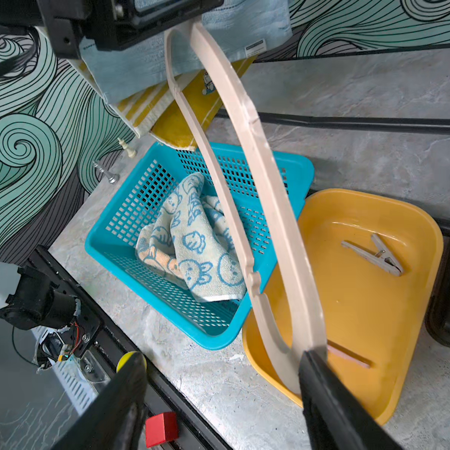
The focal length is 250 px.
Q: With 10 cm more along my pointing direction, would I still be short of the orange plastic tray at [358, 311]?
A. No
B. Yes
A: B
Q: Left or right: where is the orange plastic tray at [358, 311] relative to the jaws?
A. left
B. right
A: B
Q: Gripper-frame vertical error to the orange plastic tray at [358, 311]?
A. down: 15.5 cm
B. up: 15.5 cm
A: A
